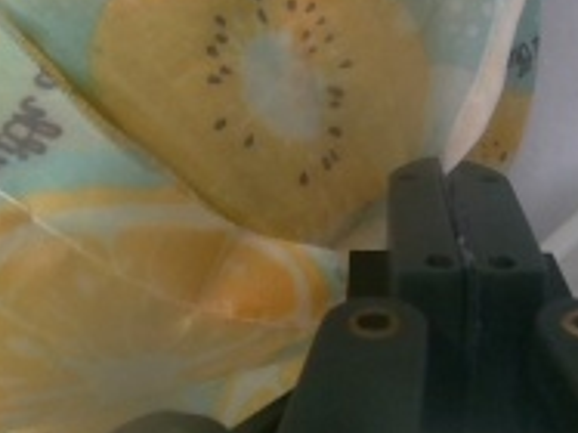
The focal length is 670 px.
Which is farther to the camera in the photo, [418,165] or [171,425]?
[418,165]

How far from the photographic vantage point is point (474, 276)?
0.255 feet

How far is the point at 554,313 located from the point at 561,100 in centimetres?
11.0

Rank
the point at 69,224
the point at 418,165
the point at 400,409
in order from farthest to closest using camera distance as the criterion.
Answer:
1. the point at 418,165
2. the point at 69,224
3. the point at 400,409

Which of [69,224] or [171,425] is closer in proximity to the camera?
[171,425]

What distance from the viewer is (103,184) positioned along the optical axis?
8.6 cm

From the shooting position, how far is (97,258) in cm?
8.7

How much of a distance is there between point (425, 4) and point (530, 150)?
0.084 metres

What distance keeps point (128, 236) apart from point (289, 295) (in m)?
0.022

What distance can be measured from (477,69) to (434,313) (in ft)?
0.155

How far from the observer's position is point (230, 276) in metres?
0.093

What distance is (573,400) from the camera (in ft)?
0.196

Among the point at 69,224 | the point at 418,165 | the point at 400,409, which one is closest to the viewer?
the point at 400,409

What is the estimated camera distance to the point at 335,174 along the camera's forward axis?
0.107 metres

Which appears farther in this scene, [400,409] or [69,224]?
[69,224]

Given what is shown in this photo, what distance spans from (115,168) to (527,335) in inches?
2.08

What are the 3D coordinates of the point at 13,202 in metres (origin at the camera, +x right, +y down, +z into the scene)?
(-0.032, -0.002, 0.085)

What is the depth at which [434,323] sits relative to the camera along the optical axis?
79 mm

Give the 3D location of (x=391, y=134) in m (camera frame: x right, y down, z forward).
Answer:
(0.017, -0.013, 0.108)

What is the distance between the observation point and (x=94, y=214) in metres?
0.086

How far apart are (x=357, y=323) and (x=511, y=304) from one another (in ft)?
0.063

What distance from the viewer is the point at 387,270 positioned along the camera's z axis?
84 millimetres

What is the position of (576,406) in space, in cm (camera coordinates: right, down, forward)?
(2.6, 1.7, 5.9)
